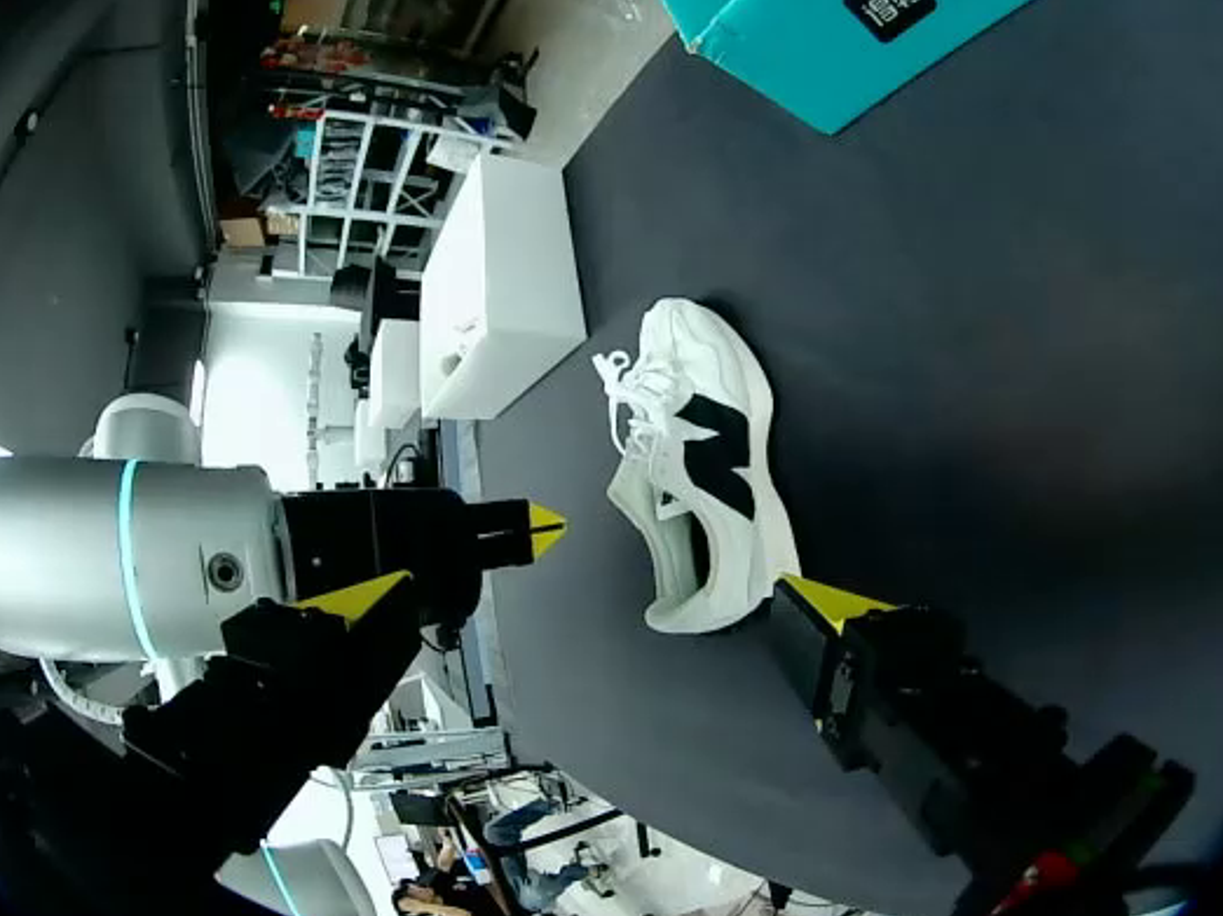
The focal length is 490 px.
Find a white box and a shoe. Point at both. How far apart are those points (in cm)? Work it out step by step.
White box: pixel (500, 289), depth ≈ 59.3 cm
Shoe: pixel (697, 394), depth ≈ 38.6 cm
Difference across the image ≈ 24.1 cm
Depth difference = 59.3 - 38.6 = 20.7 cm
Distance = sqrt(difference across the image^2 + depth difference^2) = sqrt(24.1^2 + 20.7^2) = 31.8 cm
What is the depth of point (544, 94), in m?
2.788
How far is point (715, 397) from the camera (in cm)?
38.3
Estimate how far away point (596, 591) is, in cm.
61.0
